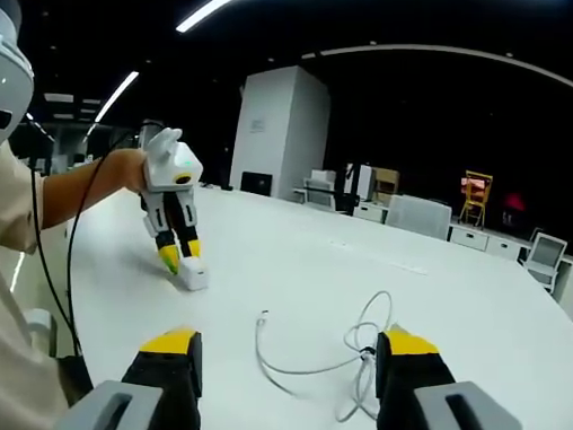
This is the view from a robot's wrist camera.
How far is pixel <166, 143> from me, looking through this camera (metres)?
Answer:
0.272 metres.
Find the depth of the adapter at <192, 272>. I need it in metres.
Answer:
0.284 metres.
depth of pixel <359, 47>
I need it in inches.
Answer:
91.2 inches.
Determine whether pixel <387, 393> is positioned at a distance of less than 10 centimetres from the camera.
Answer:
Yes.
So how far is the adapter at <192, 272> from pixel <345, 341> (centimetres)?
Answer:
20.4 centimetres.
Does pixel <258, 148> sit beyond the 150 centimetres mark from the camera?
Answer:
Yes.
